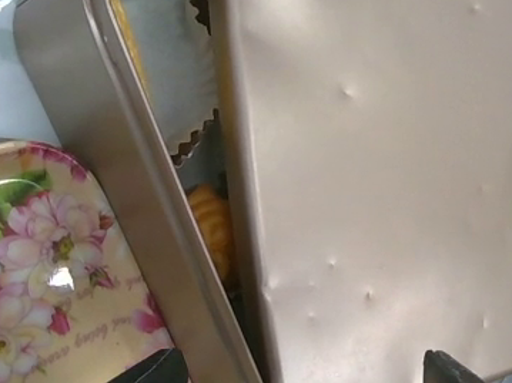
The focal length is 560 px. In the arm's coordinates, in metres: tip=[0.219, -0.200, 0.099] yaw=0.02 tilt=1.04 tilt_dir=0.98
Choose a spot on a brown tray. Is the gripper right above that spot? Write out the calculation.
Brown tray: pixel (74, 56)
Going straight down, the gripper lands at: (216, 339)
Gap right in the image ≈ -0.039 m
Gap up in the image ≈ 0.081 m
Image right, in the arm's axes = (cos(yaw), sin(yaw)) = (cos(0.02), sin(0.02)) = (1.000, 0.020)
Image up, in the arm's axes = (-sin(yaw), cos(yaw)) = (-0.020, 1.000)
Move = gap right × image right + gap up × image up = -0.039 × (1.000, 0.020) + 0.081 × (-0.020, 1.000) = (-0.041, 0.080) m
New position = tip + move = (0.219, -0.200) + (-0.041, 0.080) = (0.178, -0.120) m
Length of the move = √((-0.041)² + 0.080²) = 0.090 m
Lined up (within 0.02 m)? 0.090 ≥ 0.02, so no
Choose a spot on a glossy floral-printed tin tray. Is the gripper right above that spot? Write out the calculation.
Glossy floral-printed tin tray: pixel (7, 291)
Going straight down, the gripper lands at: (216, 339)
Gap right in the image ≈ -0.048 m
Gap up in the image ≈ 0.015 m
Image right, in the arm's axes = (cos(yaw), sin(yaw)) = (cos(0.02), sin(0.02)) = (1.000, 0.020)
Image up, in the arm's axes = (-sin(yaw), cos(yaw)) = (-0.020, 1.000)
Move = gap right × image right + gap up × image up = -0.048 × (1.000, 0.020) + 0.015 × (-0.020, 1.000) = (-0.048, 0.014) m
New position = tip + move = (0.219, -0.200) + (-0.048, 0.014) = (0.171, -0.186) m
Length of the move = √((-0.048)² + 0.014²) = 0.050 m
Lined up (within 0.02 m)? 0.050 ≥ 0.02, so no
